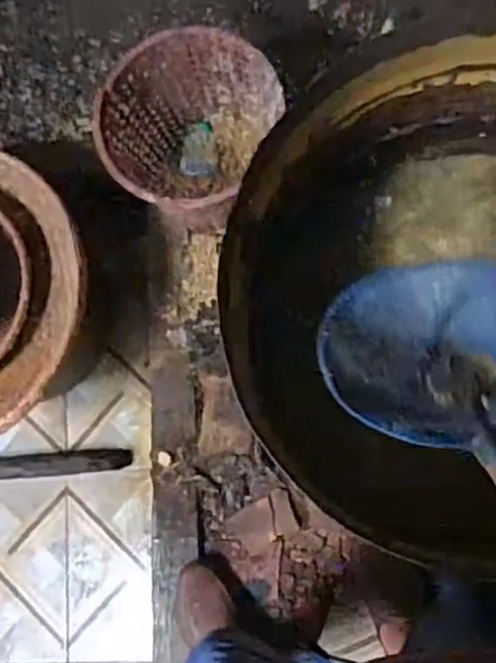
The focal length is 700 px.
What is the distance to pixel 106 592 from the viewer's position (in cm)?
149.7

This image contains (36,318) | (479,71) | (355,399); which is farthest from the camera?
(36,318)

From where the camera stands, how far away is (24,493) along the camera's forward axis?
5.120ft

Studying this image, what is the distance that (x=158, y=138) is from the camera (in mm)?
1336

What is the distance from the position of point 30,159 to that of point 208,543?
86.7 cm

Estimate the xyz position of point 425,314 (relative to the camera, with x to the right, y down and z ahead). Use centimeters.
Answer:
(18.9, -1.6, 73.0)

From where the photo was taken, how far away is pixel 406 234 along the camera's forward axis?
1.014 meters

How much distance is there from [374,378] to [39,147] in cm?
109.6

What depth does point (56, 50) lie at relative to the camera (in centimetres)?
157.8

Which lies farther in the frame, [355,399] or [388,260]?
[388,260]

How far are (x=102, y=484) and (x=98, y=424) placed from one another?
131mm

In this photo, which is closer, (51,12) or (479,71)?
(479,71)

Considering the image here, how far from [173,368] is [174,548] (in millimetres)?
345

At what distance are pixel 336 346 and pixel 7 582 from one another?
3.878ft

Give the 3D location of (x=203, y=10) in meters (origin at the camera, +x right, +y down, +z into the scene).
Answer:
(-0.079, -0.626, 1.500)

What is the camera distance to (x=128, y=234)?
154.0 centimetres

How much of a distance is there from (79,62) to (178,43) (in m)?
0.348

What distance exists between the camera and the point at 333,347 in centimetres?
68.1

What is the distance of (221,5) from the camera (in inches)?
58.96

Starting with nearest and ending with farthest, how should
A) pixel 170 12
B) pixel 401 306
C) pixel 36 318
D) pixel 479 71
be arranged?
pixel 401 306 → pixel 479 71 → pixel 36 318 → pixel 170 12

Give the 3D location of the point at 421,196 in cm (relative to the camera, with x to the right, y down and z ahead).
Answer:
(25.4, -19.1, 102.4)

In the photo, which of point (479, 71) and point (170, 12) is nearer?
point (479, 71)

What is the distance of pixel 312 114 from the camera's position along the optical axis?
32.82 inches
